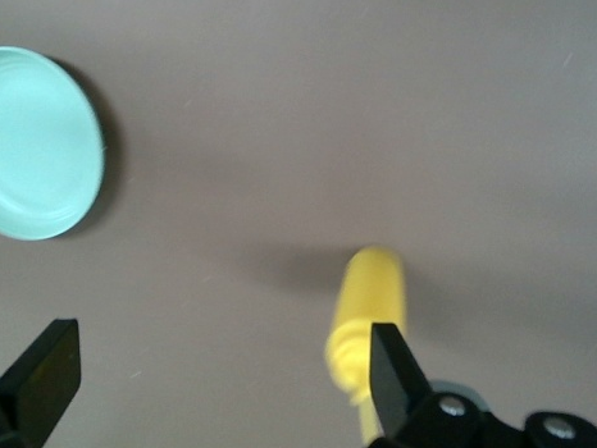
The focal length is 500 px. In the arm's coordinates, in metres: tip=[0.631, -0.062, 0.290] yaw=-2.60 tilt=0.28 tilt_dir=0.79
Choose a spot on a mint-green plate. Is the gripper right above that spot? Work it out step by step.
Mint-green plate: at (18, 137)
Where the gripper would land: (333, 161)
Gap right in the picture: about -0.329 m
Gap up in the picture: about 0.014 m
Picture right, in the arm's axes = (cos(yaw), sin(yaw)) = (cos(-2.60), sin(-2.60)) = (-0.857, -0.516)
Picture up, in the arm's axes = (-sin(yaw), cos(yaw)) = (0.516, -0.857)
Move = gap right * picture right + gap up * picture up = -0.329 * (-0.857, -0.516) + 0.014 * (0.516, -0.857) = (0.289, 0.158) m
Target = tip + move = (0.631, -0.062) + (0.289, 0.158) = (0.920, 0.096) m
Distance to move = sqrt(0.289^2 + 0.158^2) = 0.329 m
Lined up (within 0.02 m)? 0.329 >= 0.02, so no
